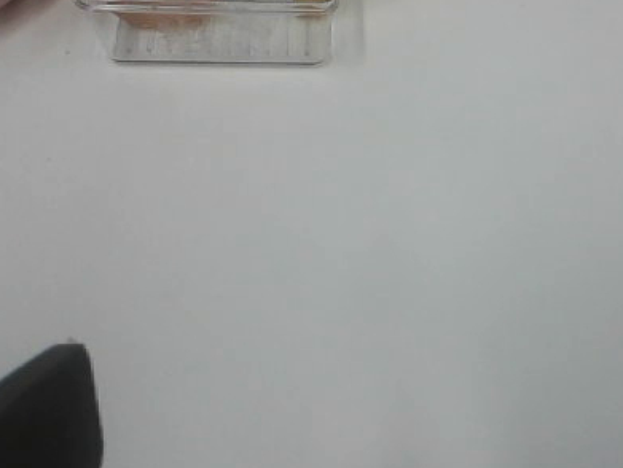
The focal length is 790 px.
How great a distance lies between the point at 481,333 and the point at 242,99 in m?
0.180

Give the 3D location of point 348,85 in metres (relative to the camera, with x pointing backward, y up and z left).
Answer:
(-0.438, 0.083, -0.020)

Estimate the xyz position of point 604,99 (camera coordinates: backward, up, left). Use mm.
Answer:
(-431, 75, -164)

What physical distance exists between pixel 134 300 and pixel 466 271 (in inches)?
6.01

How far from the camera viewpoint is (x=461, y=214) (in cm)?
39.2

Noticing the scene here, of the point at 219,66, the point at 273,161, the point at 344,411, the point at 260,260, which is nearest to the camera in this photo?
the point at 344,411

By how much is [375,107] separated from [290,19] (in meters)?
0.065

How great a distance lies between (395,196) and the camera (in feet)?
1.308

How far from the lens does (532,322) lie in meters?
0.361

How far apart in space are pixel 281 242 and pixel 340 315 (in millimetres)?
48

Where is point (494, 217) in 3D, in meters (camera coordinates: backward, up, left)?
(-0.392, 0.008, -0.091)

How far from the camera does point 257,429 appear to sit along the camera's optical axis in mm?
340

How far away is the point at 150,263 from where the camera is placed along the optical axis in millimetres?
381

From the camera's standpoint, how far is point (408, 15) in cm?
46.7

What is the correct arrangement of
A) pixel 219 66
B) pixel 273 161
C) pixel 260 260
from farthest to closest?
1. pixel 219 66
2. pixel 273 161
3. pixel 260 260

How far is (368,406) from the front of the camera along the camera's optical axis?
1.127 ft

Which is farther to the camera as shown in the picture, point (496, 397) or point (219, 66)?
point (219, 66)

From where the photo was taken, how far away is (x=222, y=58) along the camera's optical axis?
17.41 inches

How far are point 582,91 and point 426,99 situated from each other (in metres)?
0.090

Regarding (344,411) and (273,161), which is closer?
(344,411)

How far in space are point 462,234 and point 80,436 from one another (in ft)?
0.949

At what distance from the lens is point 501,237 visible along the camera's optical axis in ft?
1.263
